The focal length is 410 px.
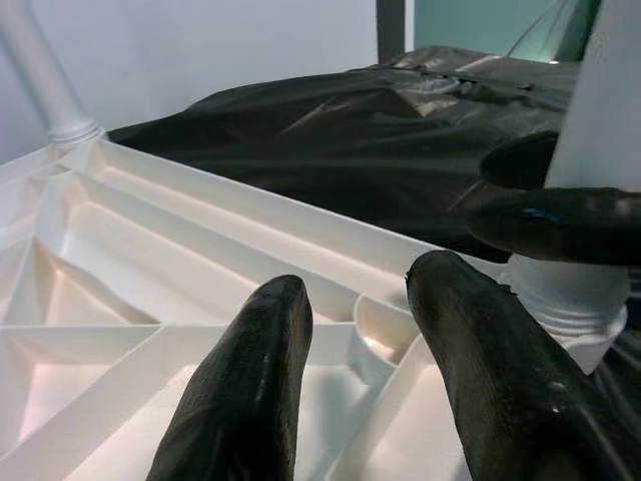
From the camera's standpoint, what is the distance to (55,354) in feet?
0.657

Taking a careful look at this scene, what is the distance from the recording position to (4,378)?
0.610ft

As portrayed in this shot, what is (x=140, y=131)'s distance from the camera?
1.339 ft

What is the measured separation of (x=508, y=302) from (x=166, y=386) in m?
0.164

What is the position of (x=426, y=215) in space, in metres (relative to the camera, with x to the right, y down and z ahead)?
(0.067, -0.016, 0.278)

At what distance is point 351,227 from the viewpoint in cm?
23.2

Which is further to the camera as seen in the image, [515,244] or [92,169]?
[92,169]

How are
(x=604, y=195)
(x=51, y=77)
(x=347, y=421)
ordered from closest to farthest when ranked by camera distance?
(x=604, y=195) → (x=347, y=421) → (x=51, y=77)

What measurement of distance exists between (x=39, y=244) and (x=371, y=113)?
317mm

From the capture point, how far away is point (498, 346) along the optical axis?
63 mm

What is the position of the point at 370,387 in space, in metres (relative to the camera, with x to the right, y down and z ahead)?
(0.018, 0.062, 0.172)

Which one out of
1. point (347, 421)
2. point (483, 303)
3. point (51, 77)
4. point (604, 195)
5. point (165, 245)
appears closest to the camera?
point (483, 303)

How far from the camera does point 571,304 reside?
14.8 cm

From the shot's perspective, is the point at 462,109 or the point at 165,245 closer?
the point at 165,245

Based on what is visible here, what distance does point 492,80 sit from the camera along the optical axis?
470mm

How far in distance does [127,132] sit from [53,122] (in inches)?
2.54

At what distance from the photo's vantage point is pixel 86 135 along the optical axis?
371mm

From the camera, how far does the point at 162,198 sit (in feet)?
1.059

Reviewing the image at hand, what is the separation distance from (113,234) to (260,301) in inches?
10.07

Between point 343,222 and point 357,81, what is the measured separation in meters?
0.339

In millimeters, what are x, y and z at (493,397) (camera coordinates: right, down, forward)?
(24, 23, 60)

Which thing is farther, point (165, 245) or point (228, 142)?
point (228, 142)

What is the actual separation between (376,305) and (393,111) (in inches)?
11.87
